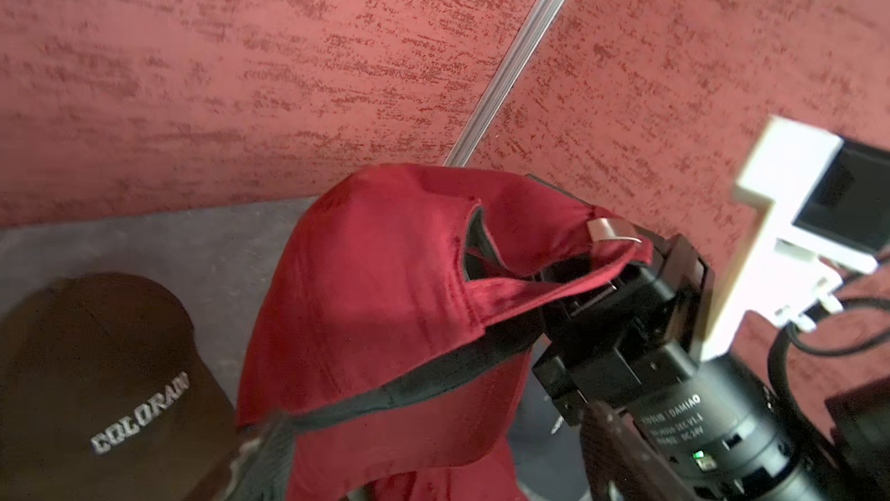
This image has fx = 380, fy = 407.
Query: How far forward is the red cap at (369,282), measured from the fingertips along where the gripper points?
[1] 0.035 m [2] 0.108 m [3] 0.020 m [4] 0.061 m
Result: 4
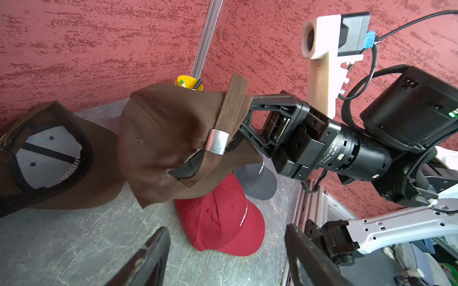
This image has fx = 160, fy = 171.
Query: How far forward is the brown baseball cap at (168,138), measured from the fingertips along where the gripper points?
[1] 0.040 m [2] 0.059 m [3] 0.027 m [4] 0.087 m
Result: 4
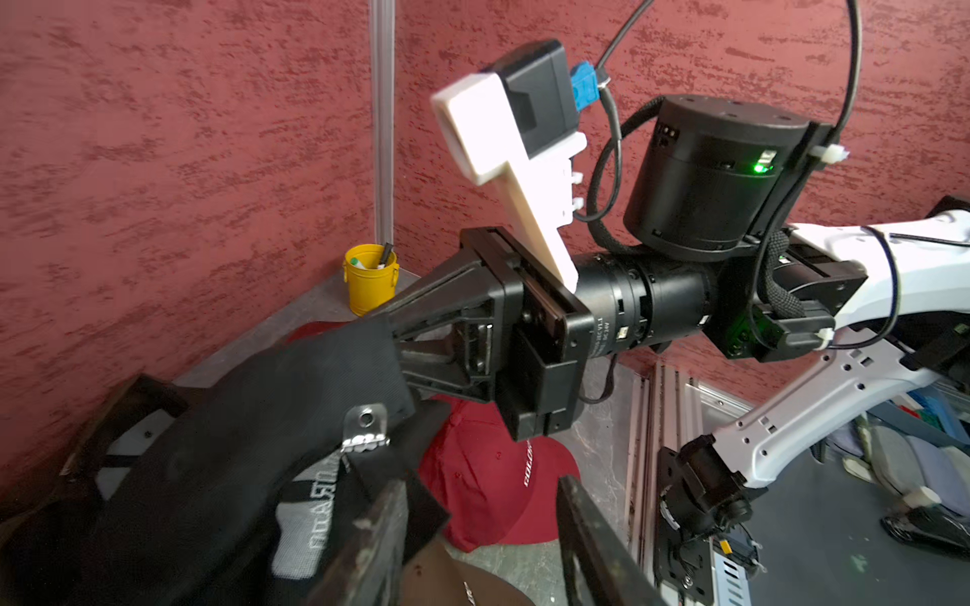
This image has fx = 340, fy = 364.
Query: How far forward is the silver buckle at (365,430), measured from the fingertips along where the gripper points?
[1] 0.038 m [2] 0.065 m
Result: 1
